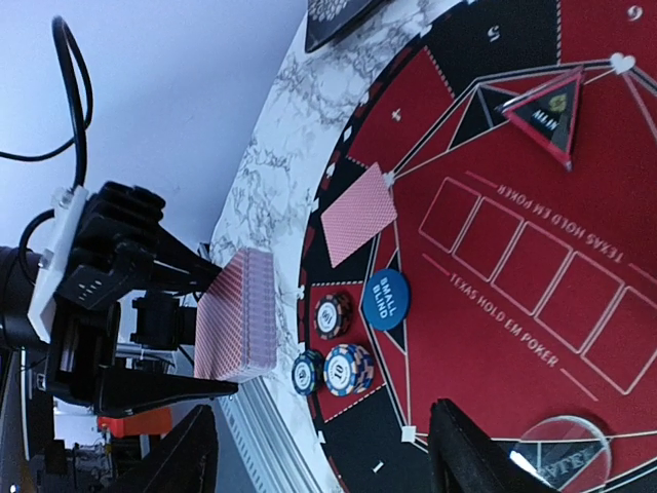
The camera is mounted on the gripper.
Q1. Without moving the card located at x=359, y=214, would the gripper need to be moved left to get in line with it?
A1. No.

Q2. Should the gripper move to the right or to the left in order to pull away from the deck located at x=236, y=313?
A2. right

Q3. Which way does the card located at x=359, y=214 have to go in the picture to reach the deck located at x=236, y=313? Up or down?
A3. down

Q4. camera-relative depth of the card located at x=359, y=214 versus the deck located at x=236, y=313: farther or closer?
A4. farther

